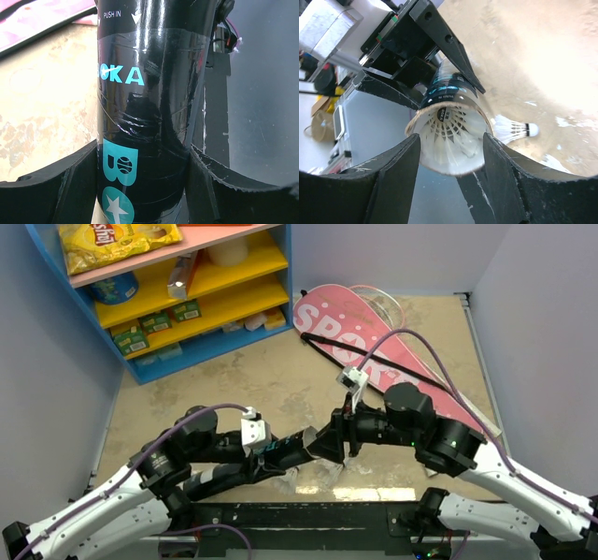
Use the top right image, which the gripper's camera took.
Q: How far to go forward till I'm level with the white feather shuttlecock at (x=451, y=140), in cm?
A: 0.8 centimetres
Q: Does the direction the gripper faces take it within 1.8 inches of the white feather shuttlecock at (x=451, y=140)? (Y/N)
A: Y
